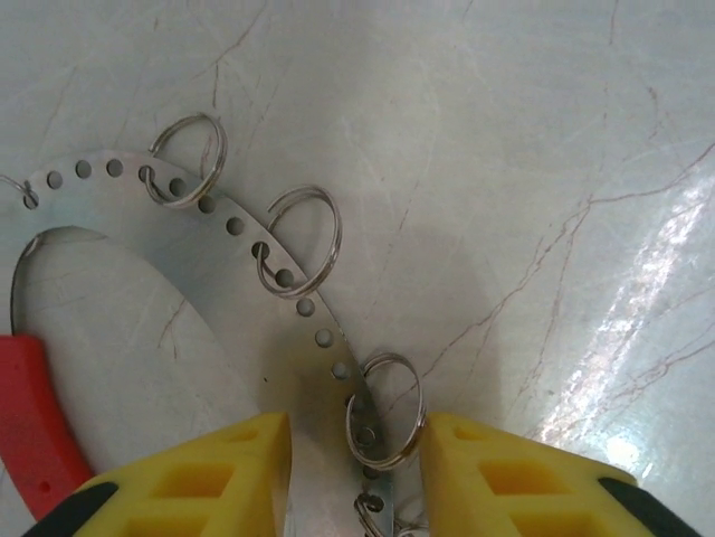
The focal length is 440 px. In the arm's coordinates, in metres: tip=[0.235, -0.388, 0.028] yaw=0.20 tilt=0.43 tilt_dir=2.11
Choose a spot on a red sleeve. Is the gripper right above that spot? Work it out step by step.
Red sleeve: at (31, 420)
Spot straight below the gripper: (359, 421)
Gap right in the image ≈ -0.083 m
Gap up in the image ≈ -0.004 m
Image right, in the arm's axes = (cos(yaw), sin(yaw)) = (cos(0.20), sin(0.20)) = (0.980, 0.199)
Image up, in the arm's axes = (-sin(yaw), cos(yaw)) = (-0.199, 0.980)
Move = gap right * image right + gap up * image up = -0.083 * (0.980, 0.199) + (-0.004) * (-0.199, 0.980) = (-0.081, -0.020) m
New position = tip + move = (0.235, -0.388) + (-0.081, -0.020) = (0.154, -0.408) m
Distance to move = sqrt((-0.081)^2 + (-0.020)^2) = 0.083 m
Lined up (within 0.02 m)? 0.083 >= 0.02, so no
